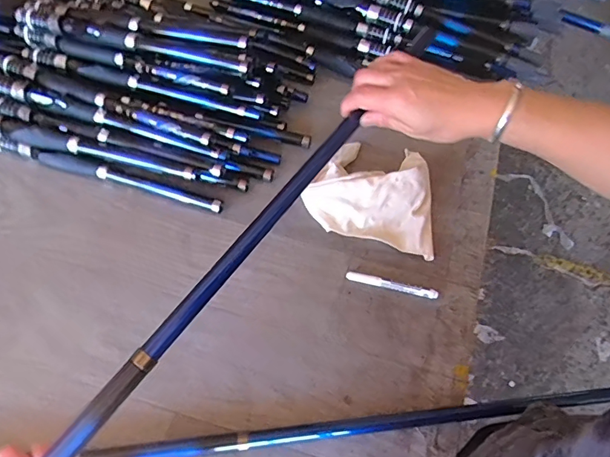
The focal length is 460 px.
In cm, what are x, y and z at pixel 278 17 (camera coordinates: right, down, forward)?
(-4.3, -36.2, 79.1)

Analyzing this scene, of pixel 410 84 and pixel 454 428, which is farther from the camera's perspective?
pixel 454 428

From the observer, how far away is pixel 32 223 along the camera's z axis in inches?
25.06

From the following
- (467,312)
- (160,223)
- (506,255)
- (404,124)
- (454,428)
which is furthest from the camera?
(506,255)

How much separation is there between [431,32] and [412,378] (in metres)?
0.53

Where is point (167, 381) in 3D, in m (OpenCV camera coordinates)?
(-0.156, 0.175, 0.537)

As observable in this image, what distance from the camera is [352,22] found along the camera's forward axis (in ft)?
2.48

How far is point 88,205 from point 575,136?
0.60 m

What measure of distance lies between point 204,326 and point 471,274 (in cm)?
35.6

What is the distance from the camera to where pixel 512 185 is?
1.57 meters

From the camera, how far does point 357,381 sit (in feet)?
1.77

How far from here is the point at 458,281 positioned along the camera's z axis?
600 mm

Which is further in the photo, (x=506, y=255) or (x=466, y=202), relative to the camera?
(x=506, y=255)

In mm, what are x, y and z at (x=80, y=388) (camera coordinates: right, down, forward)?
(-250, 181, 536)

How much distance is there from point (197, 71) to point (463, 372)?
0.55 metres

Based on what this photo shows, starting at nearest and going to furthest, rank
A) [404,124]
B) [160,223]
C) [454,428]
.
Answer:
1. [404,124]
2. [454,428]
3. [160,223]

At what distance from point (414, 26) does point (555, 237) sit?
1.10 m

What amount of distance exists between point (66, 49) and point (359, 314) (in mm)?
563

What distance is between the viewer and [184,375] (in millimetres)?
542

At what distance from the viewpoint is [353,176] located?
0.64 metres

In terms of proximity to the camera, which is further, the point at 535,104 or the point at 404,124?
the point at 404,124

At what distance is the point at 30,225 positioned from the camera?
635mm

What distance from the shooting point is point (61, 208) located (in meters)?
0.65
